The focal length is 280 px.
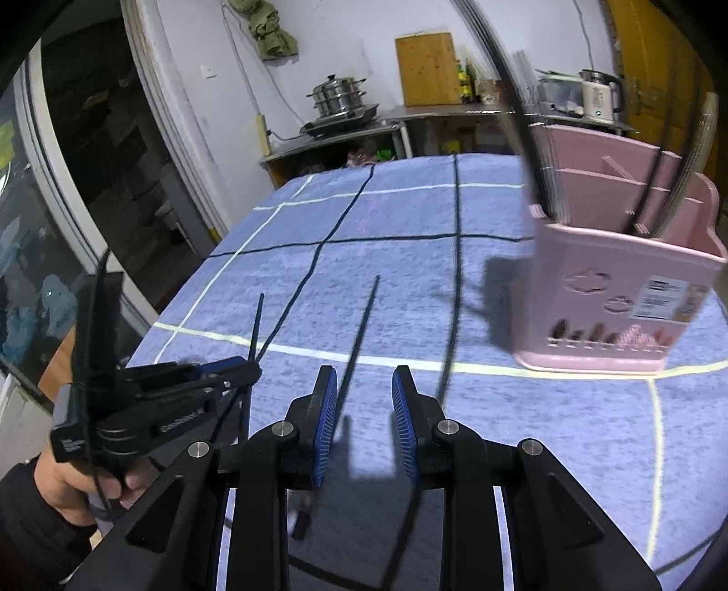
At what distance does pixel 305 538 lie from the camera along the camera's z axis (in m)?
0.12

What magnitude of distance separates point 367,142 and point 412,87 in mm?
471

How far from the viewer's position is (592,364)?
0.14 metres

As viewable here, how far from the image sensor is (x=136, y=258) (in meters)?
2.55

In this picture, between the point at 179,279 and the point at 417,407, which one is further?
the point at 179,279

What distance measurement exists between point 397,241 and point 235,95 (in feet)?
4.41

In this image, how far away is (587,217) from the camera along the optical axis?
0.12 m

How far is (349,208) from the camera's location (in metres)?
0.41

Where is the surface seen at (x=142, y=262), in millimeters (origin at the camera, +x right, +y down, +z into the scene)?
(-2680, -532, 2628)

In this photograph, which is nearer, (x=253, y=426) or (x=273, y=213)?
(x=253, y=426)

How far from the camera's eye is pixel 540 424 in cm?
13.4

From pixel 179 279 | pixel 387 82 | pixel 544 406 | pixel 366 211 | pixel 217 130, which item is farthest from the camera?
pixel 179 279

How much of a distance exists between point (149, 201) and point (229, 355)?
11.360 feet

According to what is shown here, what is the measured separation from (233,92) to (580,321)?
154.5cm

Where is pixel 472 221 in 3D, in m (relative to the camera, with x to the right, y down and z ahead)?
(0.128, -0.098, 0.295)

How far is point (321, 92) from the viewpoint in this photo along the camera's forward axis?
1.05 metres

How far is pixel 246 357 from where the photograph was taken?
24.3cm
